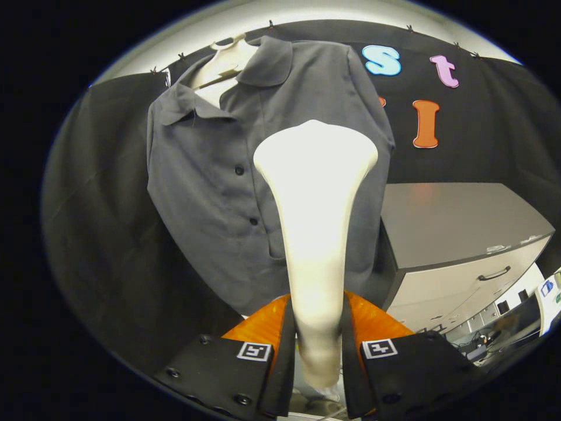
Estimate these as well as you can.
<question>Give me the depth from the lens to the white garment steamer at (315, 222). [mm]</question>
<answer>108 millimetres.</answer>
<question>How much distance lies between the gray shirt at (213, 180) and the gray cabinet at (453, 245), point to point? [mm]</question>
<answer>480 millimetres.</answer>
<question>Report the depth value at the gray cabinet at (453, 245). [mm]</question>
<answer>246 millimetres.</answer>
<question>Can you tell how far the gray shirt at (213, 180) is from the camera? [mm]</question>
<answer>343 millimetres.</answer>
